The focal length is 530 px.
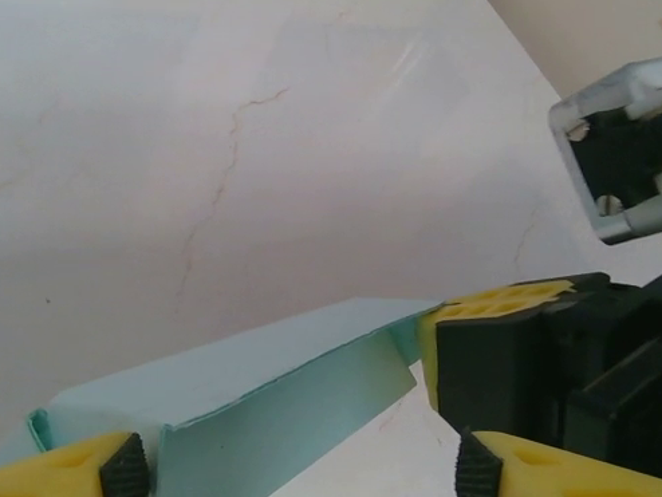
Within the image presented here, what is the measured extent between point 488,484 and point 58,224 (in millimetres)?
270

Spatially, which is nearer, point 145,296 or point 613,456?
point 613,456

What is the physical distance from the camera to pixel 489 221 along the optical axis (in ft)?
1.569

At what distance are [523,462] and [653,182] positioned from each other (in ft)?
0.272

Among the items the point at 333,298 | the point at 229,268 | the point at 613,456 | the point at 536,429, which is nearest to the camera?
the point at 613,456

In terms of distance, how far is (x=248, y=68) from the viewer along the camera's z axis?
426mm

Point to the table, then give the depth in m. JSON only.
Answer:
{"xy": [133, 144], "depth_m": 0.333}

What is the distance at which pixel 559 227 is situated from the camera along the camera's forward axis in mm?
532

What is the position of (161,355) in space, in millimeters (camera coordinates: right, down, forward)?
(-90, 57, 272)

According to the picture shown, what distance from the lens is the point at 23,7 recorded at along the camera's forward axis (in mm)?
346

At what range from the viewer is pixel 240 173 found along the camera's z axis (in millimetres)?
365

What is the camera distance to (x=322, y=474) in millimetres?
282

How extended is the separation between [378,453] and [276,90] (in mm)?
286

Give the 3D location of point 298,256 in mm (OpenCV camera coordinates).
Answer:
(-22, 5, 352)

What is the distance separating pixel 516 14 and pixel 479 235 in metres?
0.466

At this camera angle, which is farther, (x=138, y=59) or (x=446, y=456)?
(x=138, y=59)

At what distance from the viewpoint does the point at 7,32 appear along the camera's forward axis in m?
0.329

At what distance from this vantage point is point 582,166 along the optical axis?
0.138m

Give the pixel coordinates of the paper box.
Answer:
[266, 397]
